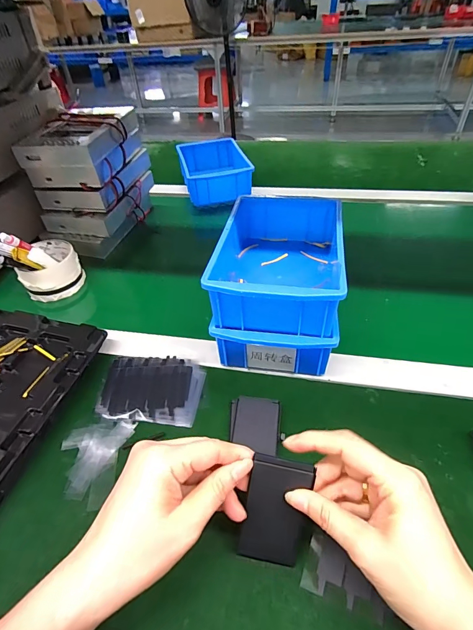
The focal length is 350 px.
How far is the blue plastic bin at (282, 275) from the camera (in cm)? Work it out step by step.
Edge pixels: (201, 279), (347, 280)
Actual span ≈ 16.9 cm
Span in the image = √((347 - 201)² + (280 - 279)²) = 146 px
Distance from the camera = focal length · actual span / span in the image = 350 · 16.9 / 146 = 40.5 cm
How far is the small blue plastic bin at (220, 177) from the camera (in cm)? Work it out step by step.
Edge pixels: (180, 167), (254, 167)
Actual span ≈ 16.1 cm
Span in the image = 254 - 180 = 74 px
Distance from the camera = focal length · actual span / span in the image = 350 · 16.1 / 74 = 76.1 cm
